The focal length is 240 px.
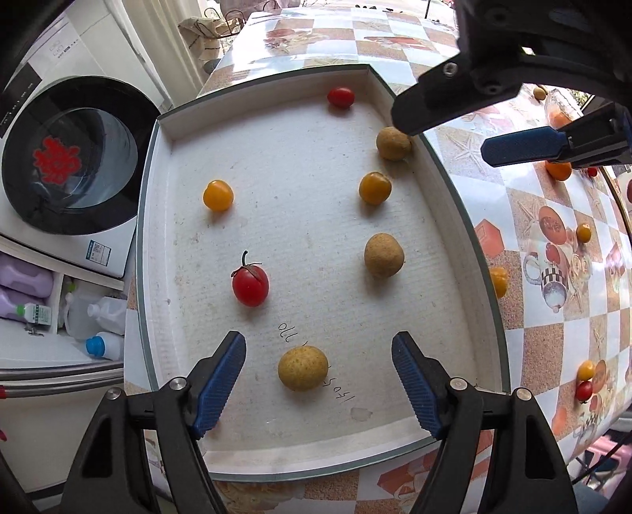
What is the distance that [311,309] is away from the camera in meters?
0.147

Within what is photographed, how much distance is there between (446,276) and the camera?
15.0 cm

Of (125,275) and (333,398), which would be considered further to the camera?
(125,275)

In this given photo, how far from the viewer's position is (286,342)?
14.3 cm

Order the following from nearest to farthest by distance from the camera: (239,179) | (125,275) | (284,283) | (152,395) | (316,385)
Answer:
(152,395) < (316,385) < (284,283) < (239,179) < (125,275)

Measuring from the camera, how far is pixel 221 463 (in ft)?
0.366

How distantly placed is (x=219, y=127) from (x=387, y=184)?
165 millimetres

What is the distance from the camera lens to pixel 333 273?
15.2 centimetres

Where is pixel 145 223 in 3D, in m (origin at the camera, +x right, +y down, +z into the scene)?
(-0.125, -0.033, 0.142)

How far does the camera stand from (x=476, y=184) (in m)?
0.169

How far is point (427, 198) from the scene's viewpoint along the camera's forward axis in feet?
0.524

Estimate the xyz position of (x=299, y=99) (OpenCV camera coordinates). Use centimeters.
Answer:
(-1.8, -16.3, 19.3)

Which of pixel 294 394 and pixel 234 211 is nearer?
pixel 294 394

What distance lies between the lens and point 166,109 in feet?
3.023

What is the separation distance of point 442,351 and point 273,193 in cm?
15.9

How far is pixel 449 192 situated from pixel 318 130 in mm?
117

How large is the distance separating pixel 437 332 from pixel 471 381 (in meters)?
0.048

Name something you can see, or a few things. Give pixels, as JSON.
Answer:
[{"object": "table", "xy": [553, 336]}, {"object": "washing machine", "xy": [71, 158]}]
